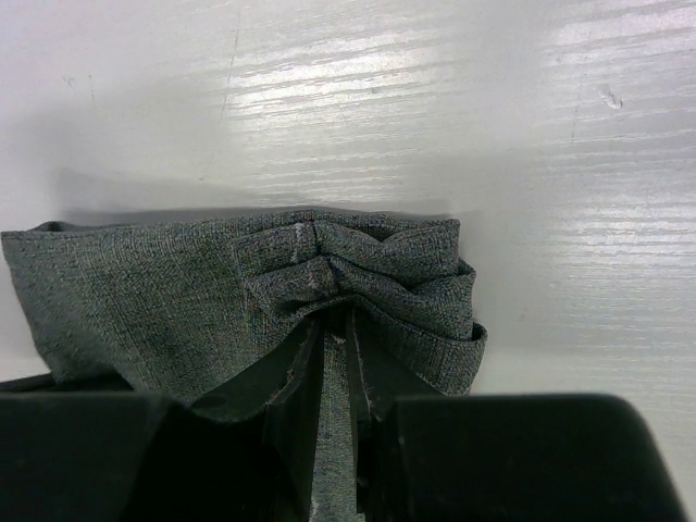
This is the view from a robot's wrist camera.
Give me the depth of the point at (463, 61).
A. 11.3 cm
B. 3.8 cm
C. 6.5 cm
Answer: A
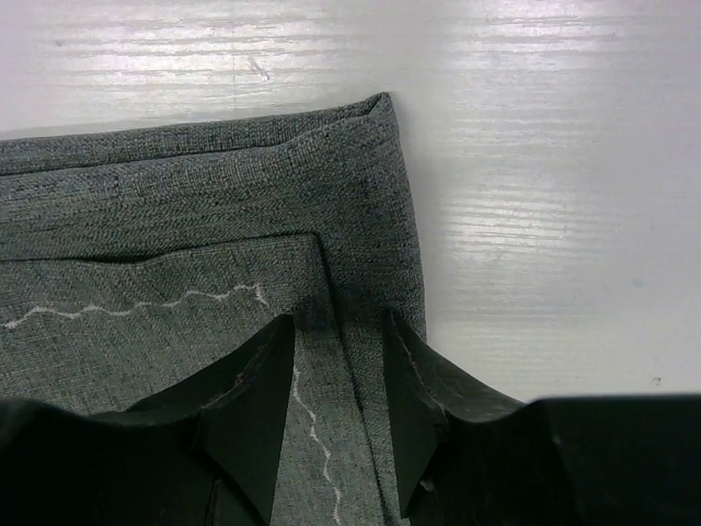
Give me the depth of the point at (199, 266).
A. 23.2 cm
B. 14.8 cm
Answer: B
